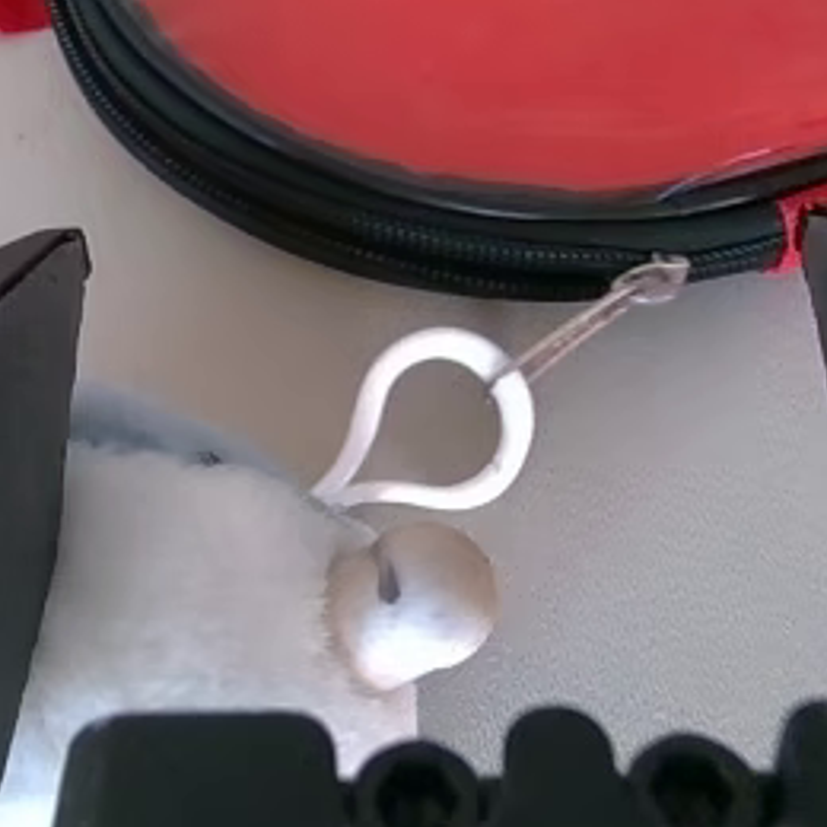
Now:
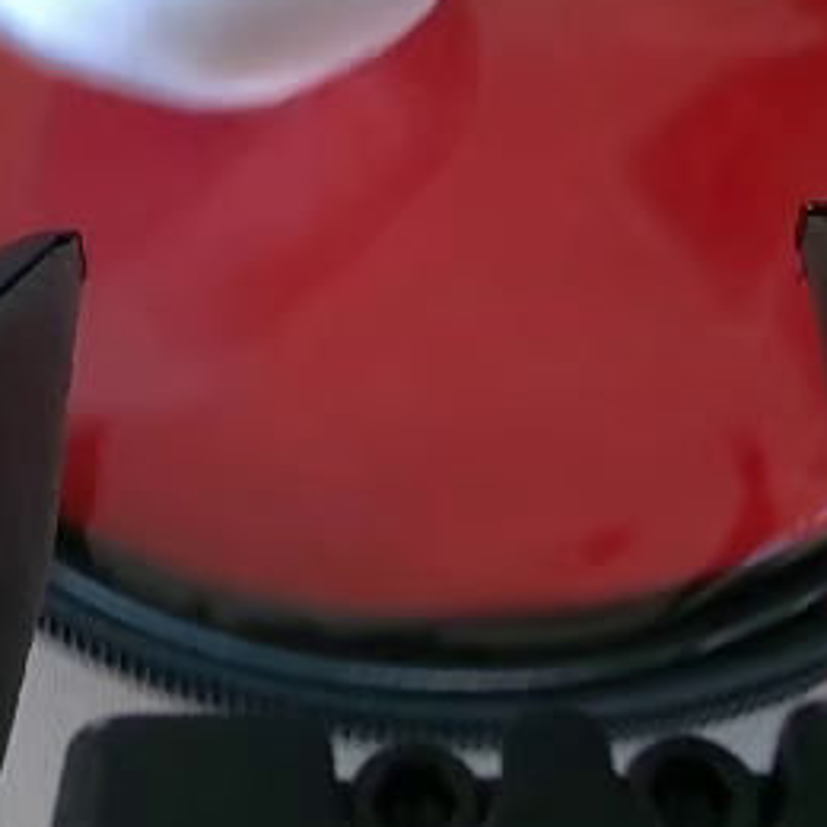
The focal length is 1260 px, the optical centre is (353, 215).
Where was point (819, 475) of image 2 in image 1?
[824, 124]
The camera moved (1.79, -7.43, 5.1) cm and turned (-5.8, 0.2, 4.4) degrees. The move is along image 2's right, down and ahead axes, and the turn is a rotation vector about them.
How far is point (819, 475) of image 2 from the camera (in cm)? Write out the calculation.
In image 1: (824, 124)
Lens distortion: small
Corrected for the turn = (824, 124) rotated by (5.8, -0.2, -4.4) degrees = (812, -42)
Parallax in y = -42 - 475 = -517 px
Pixels from centre = -42 - 215 = -257 px
Depth = (focal length · move down - pixels from centre · move ahead) / parallax = (1260 · (-7.43) - (-257) · 5.1) / (-517) = (-9361.8 - (-1310.7)) / (-517) = -8051.1 / (-517) = 15.6 cm
